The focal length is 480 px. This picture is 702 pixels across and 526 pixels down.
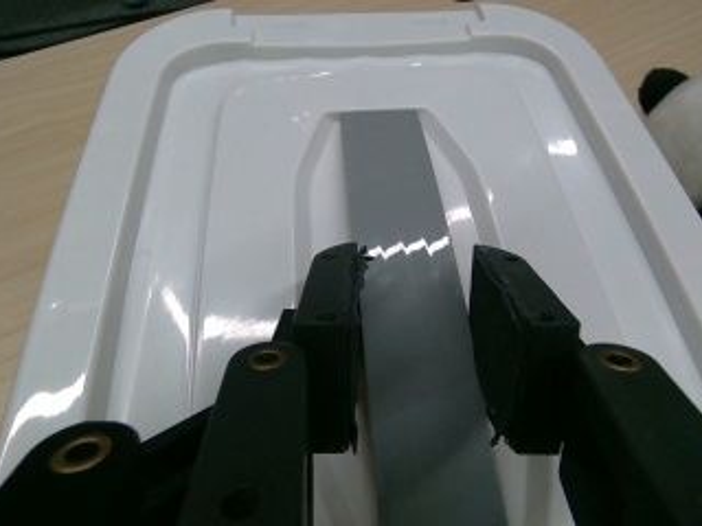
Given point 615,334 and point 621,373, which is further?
point 615,334

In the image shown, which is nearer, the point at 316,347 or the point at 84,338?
the point at 316,347

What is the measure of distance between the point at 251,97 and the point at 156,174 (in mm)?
54

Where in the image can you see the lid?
(176, 220)

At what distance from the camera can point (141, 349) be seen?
0.134m

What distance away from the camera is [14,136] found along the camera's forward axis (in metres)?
0.329

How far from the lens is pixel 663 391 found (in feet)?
0.204

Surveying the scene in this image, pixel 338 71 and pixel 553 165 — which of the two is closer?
pixel 553 165

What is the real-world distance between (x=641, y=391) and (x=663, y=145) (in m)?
0.229

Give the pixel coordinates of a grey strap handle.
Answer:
(389, 165)

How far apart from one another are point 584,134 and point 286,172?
0.127m

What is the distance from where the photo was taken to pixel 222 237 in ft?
0.558

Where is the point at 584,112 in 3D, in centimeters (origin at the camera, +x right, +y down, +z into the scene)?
(10.1, -6.5, 20.0)

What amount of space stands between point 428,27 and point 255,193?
0.122 meters

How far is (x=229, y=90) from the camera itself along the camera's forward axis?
0.687 ft

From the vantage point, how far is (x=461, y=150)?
0.190 meters

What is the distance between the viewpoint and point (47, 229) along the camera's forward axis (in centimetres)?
28.9

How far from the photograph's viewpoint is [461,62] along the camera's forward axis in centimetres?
21.9

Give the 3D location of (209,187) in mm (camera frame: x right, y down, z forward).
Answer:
(-53, -28, 182)
